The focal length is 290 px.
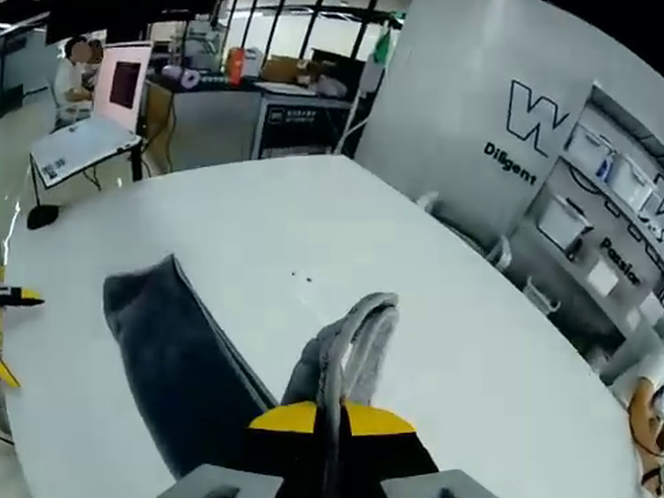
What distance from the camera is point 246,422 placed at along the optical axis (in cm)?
26.6

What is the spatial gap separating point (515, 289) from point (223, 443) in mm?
735

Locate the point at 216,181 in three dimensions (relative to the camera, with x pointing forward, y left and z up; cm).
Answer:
(61.3, 26.6, 16.0)

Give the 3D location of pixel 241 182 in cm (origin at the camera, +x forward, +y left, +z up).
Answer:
(63.4, 21.2, 15.7)

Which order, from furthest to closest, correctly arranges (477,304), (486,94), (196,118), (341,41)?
(341,41)
(196,118)
(486,94)
(477,304)

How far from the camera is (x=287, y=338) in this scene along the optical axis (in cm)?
37.7

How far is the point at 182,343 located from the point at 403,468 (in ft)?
1.09

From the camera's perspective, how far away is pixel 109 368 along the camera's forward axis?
25.6 centimetres

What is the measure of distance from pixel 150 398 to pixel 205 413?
0.07m

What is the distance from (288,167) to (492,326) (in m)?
0.64

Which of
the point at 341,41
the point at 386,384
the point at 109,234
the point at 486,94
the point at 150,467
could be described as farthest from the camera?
the point at 341,41

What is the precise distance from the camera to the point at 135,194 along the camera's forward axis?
50.2cm

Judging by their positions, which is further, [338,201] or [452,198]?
[452,198]

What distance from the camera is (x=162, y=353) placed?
29.1 centimetres

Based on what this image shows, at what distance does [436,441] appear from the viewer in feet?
1.01

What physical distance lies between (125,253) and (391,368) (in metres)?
0.47

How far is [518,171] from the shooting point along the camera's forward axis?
2.199 feet

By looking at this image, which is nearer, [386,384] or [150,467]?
[150,467]

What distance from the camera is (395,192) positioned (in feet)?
2.71

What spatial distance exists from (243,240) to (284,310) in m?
0.16

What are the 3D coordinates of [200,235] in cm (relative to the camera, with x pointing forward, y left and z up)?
(47.3, 23.5, 2.6)

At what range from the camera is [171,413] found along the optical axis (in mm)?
244

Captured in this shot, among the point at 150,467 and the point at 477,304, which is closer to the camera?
the point at 150,467
